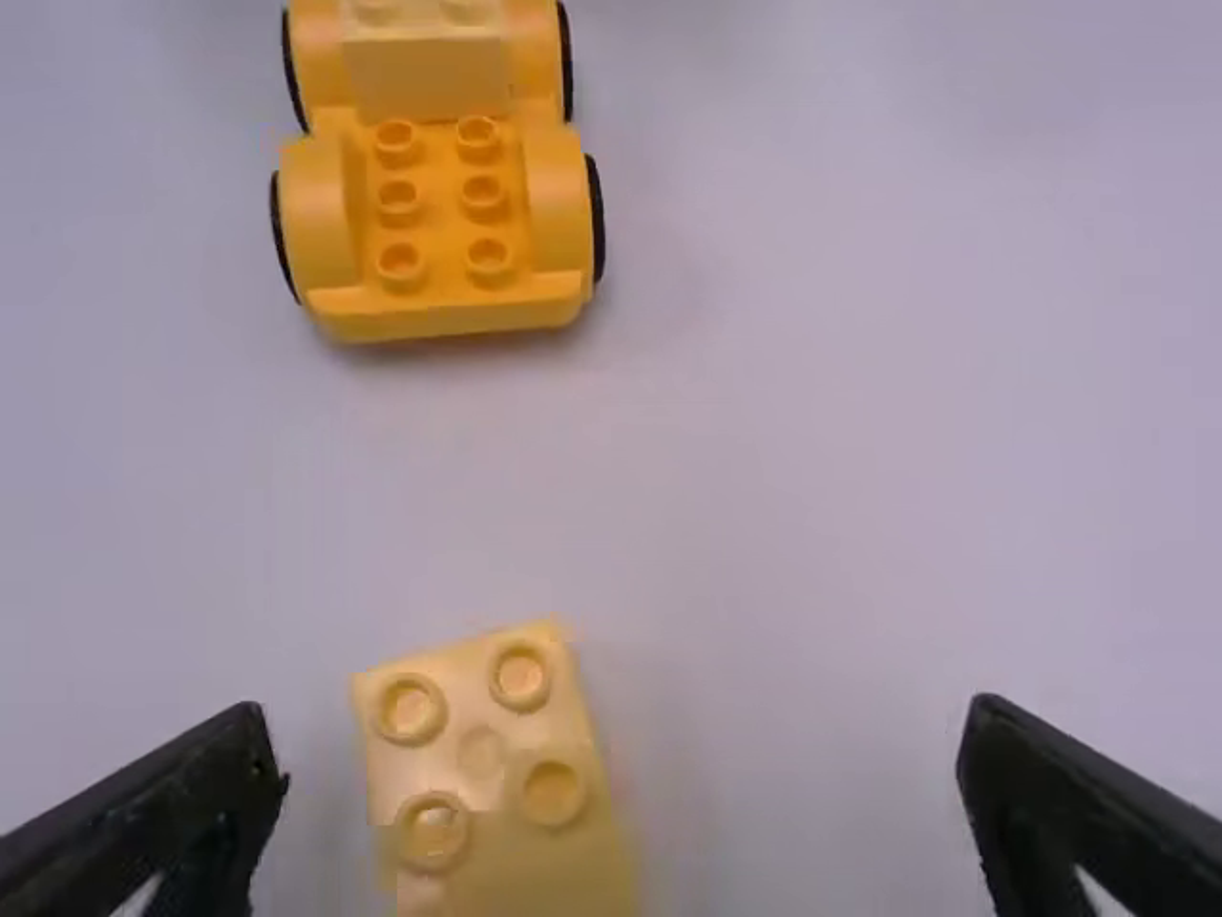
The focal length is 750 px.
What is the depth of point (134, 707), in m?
0.123
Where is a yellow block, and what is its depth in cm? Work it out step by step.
Location: (493, 820)
Edges: (370, 822), (600, 765)
Size in pixels = √((600 − 370)² + (822 − 765)²) = 237 px
Physical size ≈ 3.3 cm
Distance = focal length × physical size ÷ size in pixels = 750 × 3.3 ÷ 237 = 10.4 cm
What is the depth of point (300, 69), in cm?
15.1
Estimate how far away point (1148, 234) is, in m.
0.190
